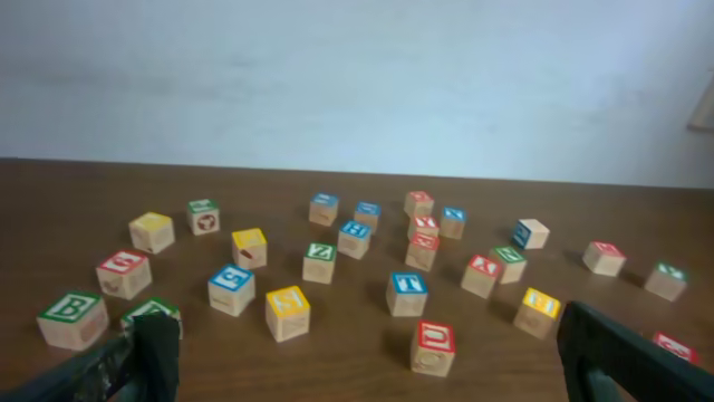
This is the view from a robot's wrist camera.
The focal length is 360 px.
Give the horizontal offset in the image from the fingertips to the cube at (73, 322). [millimetres] Number only. Count right as positive.
Answer:
-211
What is the projected distance from the fingertips to the cube at (73, 322) along the approach direction in millimetres? Number only.
Answer:
128
